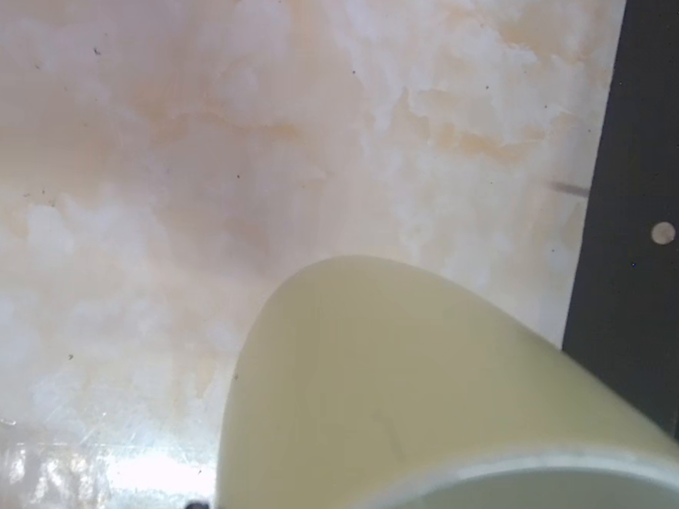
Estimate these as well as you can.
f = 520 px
[request] Looking at this photo, what's the depth of the spot at pixel (x=78, y=98)? Roughly is fine. Don't use digits.
[reply] seven inches
[request] As seen in the photo, which lies farther from the camera: the spot at pixel (x=421, y=32) or the spot at pixel (x=26, y=112)?
[reply] the spot at pixel (x=421, y=32)
[request] how about the spot at pixel (x=529, y=175), is it farther than 20 inches from the camera
Return a boolean.
[reply] false
